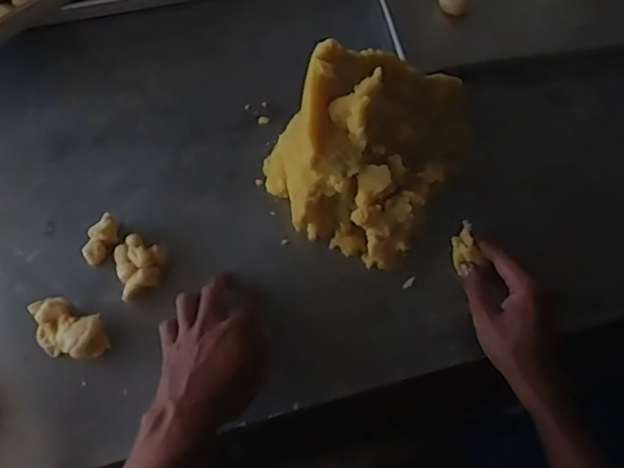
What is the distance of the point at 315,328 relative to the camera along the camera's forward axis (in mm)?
585

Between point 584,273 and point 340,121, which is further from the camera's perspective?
point 584,273

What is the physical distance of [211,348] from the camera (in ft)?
1.589

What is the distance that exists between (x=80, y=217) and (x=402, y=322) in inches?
13.84

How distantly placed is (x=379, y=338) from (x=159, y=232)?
24.9 centimetres

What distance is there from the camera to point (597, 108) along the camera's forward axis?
0.700m

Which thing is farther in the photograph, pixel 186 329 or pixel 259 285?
pixel 259 285

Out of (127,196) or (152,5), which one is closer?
(127,196)

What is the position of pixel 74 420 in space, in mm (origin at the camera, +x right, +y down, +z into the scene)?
(-210, 165, 533)

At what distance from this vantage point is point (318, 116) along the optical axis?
540 mm

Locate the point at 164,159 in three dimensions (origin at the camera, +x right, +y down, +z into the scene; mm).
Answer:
(-164, -83, 669)

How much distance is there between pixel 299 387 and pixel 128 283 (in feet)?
0.626

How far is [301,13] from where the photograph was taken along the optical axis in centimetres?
75.2

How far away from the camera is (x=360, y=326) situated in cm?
58.6

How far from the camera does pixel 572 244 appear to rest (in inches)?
27.25

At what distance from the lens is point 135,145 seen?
67.8 centimetres

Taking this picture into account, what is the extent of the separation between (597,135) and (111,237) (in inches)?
21.19

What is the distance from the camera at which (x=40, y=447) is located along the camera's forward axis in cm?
52.1

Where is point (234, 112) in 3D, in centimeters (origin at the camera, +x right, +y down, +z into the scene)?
(-8.9, -13.8, 68.6)

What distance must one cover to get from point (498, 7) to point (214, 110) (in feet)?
1.281

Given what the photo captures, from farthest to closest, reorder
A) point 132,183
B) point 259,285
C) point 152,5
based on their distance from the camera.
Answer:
point 152,5, point 132,183, point 259,285

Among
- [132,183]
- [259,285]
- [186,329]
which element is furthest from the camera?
[132,183]

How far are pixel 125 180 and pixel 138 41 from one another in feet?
0.626
